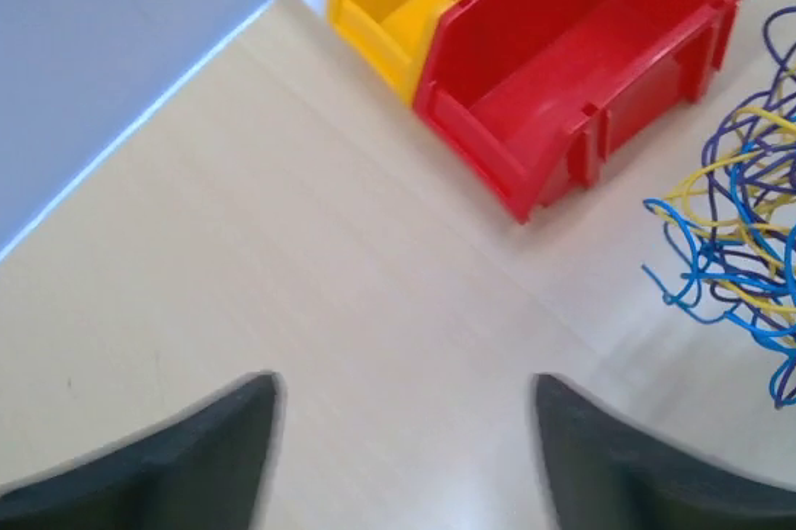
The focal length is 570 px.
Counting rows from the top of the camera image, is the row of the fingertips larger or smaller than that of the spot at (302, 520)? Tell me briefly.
The row number is smaller for the fingertips.
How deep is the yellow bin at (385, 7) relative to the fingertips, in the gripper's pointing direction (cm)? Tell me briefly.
Still 39.5cm.
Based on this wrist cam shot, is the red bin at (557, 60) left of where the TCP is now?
No
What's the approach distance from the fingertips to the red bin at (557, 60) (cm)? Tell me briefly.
Approximately 32.0cm.
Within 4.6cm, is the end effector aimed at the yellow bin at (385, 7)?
No
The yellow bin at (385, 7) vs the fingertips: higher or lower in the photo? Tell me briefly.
The yellow bin at (385, 7) is higher in the photo.
